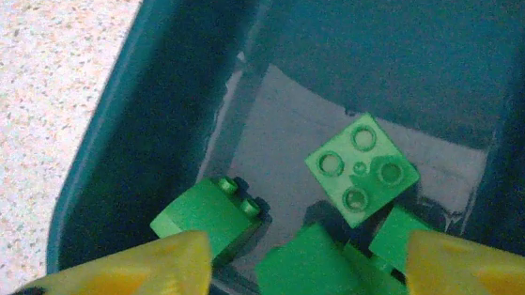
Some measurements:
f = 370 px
Please report the distance between the fingertips and the blurred green lego at <305, 272>. Answer in cm. Digits only. -> 3.9
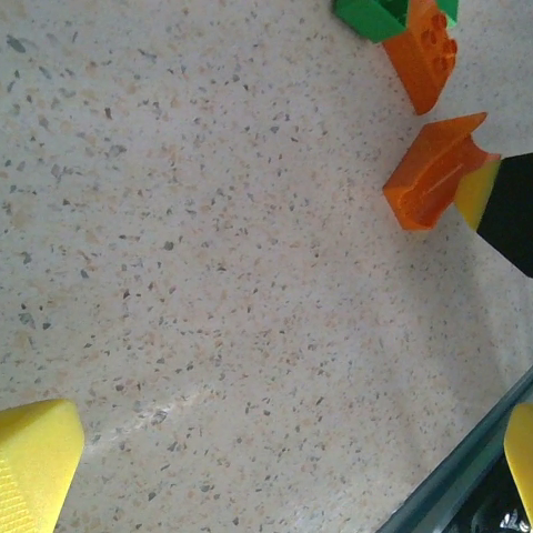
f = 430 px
Please report the distance between the fingertips and the studded orange lego at <431, 44>. Answer in cm. Digits only. -> 21.7
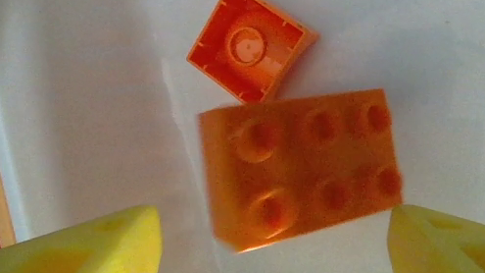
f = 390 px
Please report the distance between the fingertips and the larger orange brick. Answer in cm. Digits only. -> 1.8
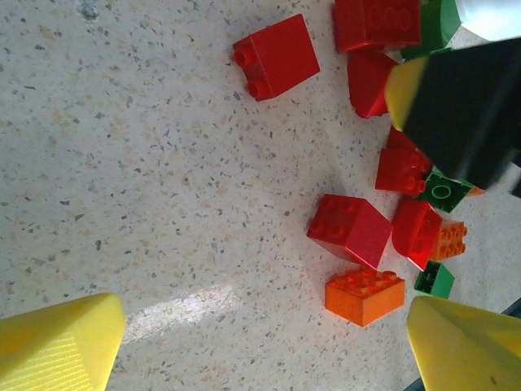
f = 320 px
Please report the distance between the fingertips and the orange brick at <364, 297>. Answer in cm. Digits only. -> 12.6
